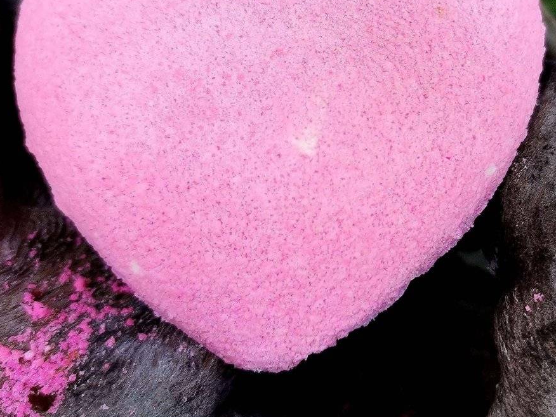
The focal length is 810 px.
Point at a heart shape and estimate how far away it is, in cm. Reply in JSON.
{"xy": [274, 103], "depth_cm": 10.2}
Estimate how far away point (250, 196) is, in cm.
10.1
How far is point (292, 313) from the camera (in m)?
0.10
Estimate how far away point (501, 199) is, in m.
0.12
